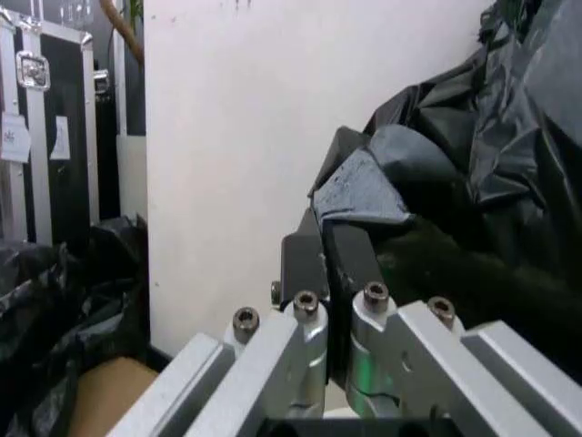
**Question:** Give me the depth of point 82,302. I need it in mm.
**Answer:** 759 mm

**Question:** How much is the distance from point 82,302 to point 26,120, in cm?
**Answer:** 48.7 cm

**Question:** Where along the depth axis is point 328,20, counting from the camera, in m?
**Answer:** 0.493 m

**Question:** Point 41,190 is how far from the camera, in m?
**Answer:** 0.943 m

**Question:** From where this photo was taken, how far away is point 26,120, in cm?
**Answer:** 89.5 cm

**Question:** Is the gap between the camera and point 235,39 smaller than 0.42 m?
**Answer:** no

